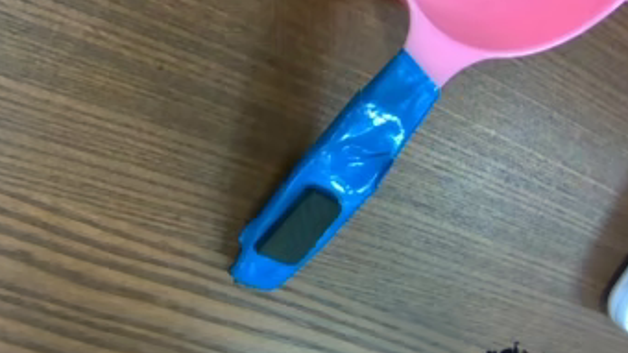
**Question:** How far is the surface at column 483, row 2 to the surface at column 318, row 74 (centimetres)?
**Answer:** about 4.9 centimetres

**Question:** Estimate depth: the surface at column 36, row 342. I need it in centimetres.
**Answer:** about 17.0 centimetres

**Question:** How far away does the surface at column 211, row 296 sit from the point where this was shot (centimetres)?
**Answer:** about 18.8 centimetres

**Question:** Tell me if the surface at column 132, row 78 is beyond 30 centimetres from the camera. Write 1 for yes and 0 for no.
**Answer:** 0

